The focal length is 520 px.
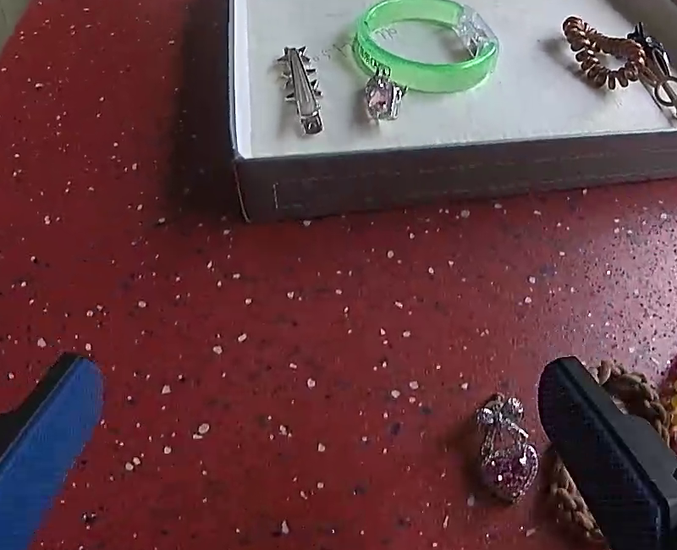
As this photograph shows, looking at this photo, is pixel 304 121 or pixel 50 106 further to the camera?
pixel 50 106

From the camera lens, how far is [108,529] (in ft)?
0.456

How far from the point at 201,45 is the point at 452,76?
5.63 inches

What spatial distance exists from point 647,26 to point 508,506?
331 millimetres

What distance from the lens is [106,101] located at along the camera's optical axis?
9.62 inches

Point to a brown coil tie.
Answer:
(600, 53)

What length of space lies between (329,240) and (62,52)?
0.730ft

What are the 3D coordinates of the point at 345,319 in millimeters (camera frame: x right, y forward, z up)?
(3, 180, -15)

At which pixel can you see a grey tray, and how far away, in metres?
(481,180), 0.195 metres

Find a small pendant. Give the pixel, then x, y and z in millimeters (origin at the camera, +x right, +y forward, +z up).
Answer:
(384, 96), at (21, 218, 78)

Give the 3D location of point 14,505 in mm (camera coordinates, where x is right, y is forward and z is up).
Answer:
(-53, 70, -41)

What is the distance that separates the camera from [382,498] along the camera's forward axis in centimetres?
14.7

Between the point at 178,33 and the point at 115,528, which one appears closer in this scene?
the point at 115,528

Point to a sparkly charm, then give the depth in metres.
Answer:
(507, 447), 0.147 metres

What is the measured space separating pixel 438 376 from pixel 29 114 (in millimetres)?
246

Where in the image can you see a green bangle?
(426, 45)

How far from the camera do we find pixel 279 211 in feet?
0.637

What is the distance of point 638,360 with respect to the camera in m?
0.170

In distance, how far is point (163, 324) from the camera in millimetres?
177

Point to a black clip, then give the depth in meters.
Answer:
(663,79), 0.242 meters

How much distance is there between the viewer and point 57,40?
0.280 metres

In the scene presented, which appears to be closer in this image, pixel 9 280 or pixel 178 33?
pixel 9 280

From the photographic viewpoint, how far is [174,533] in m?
0.140
